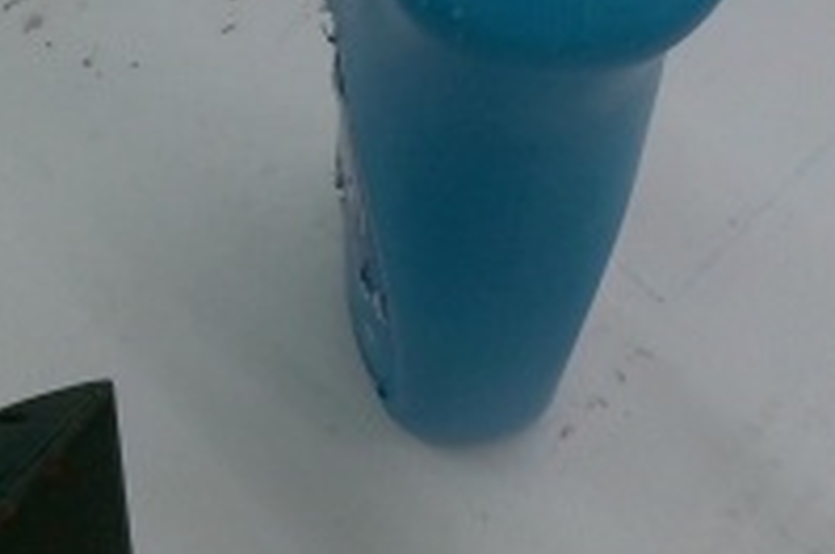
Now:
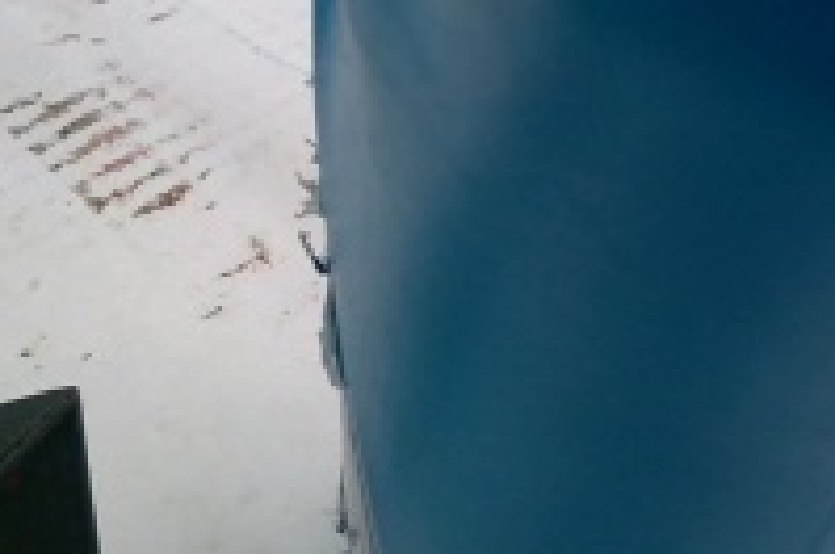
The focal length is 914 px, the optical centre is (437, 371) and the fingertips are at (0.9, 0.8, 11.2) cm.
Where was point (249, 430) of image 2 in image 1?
[265, 122]
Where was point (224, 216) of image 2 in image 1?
out of view
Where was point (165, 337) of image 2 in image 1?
[193, 49]
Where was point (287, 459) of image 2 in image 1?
[294, 143]
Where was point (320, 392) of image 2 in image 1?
[316, 92]
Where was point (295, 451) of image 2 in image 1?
[300, 137]
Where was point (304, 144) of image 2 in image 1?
out of view
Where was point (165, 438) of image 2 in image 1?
[201, 128]
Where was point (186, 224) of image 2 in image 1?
out of view
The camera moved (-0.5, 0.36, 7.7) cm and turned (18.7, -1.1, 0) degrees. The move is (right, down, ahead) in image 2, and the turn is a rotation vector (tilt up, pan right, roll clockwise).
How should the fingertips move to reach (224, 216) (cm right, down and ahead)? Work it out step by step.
In image 1: out of view, so can't triangulate
Depth ≈ 22.9 cm
Right of the camera = (x - centre x) × depth / focal length = (224 - 437) × 22.9 / 914 = -5.3 cm
Down from the camera = (y - centre y) × depth / focal length = (216 - 371) × 22.9 / 914 = -3.9 cm
From the fingertips = (right, down, depth) - fingertips = (-5.3, -3.9, 22.9) - (0.9, 0.8, 11.2) = (-6.2, -4.7, 11.7) cm
Between the fingers? no
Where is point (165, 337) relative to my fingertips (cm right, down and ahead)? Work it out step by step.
In image 1: (193, 49)
Lens distortion: small
Corrected for the turn = (193, 49) rotated by (-18.7, 1.1, 0) degrees = (225, 360)
Disparity in x = 225 - 165 = 60 px
Pixels from centre = 225 - 437 = -212 px
Depth = (focal length × move right - pixels from centre × move ahead) / disparity = (914 × (-0.5) - (-212) × 7.7) / 60 = (-457 - (-1632.4)) / 60 = 1175.4 / 60 = 19.6 cm
Right of the camera = (x - centre x) × depth / focal length = (165 - 437) × 19.6 / 914 = -5.8 cm
Down from the camera = (y - centre y) × depth / focal length = (337 - 371) × 19.6 / 914 = -0.7 cm
From the fingertips = (right, down, depth) - fingertips = (-5.8, -0.7, 19.6) - (0.9, 0.8, 11.2) = (-6.7, -1.5, 8.4) cm
Between the fingers? no
